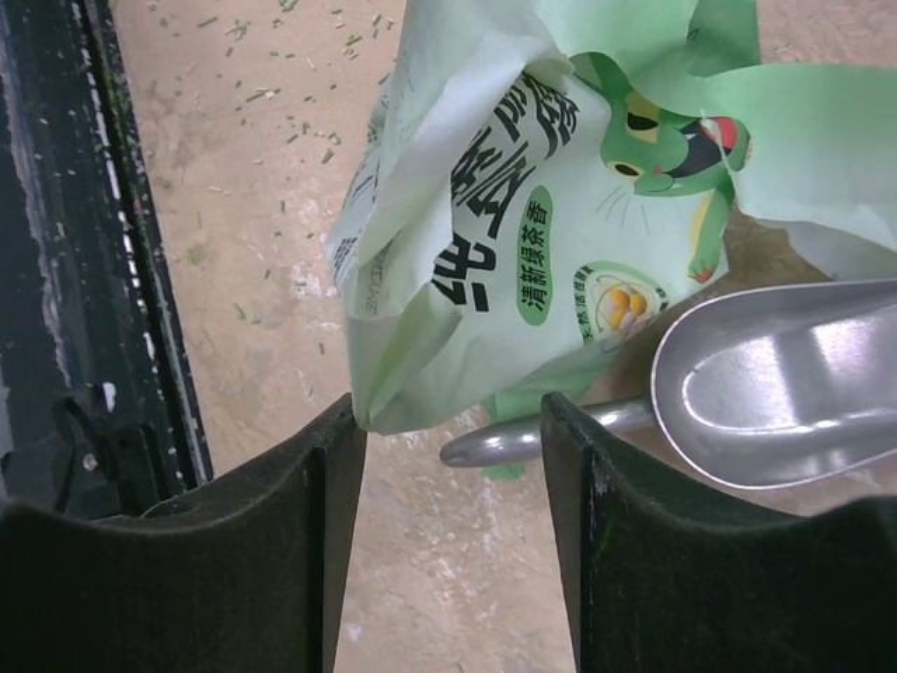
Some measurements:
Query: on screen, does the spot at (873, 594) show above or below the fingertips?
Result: The spot at (873, 594) appears below the fingertips in the picture.
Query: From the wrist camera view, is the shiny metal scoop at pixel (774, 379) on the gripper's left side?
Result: nope
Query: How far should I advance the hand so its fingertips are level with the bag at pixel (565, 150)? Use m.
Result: 0.080 meters in the pointing direction.
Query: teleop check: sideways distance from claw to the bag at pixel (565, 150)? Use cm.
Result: Roughly 3.6 centimeters right.
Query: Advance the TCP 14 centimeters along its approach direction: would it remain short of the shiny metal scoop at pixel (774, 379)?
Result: nope
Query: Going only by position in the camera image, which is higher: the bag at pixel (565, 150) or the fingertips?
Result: In the camera image, the bag at pixel (565, 150) appears higher than the fingertips.
